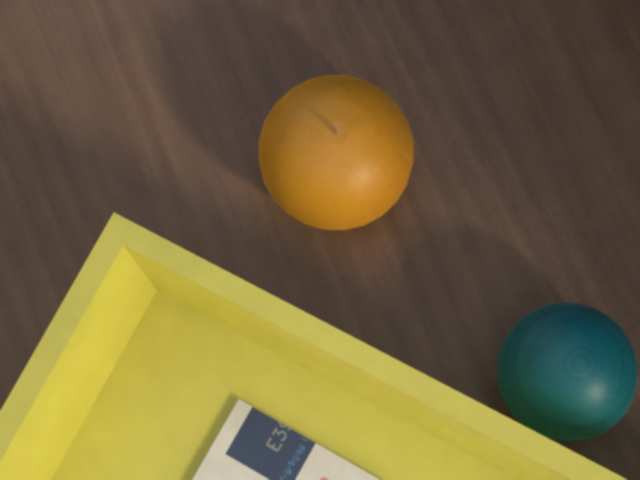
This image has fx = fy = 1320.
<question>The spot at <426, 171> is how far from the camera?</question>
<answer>69.1 cm</answer>
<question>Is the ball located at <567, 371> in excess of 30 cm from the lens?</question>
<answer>yep</answer>
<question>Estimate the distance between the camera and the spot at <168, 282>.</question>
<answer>61.0 cm</answer>
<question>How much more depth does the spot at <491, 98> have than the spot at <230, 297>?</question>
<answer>14.3 cm</answer>
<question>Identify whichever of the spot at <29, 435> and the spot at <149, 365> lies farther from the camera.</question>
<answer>the spot at <149, 365></answer>
